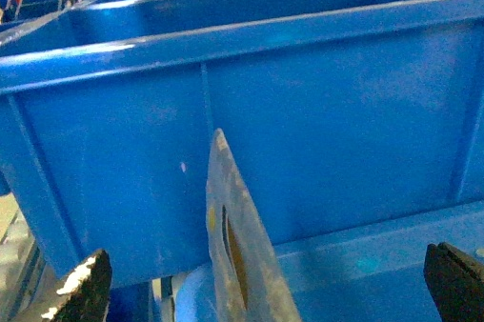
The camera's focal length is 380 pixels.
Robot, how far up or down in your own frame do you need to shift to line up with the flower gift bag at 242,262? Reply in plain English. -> A correction of 0.013 m down.
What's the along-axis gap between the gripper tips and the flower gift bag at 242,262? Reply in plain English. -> Estimated 0.013 m.
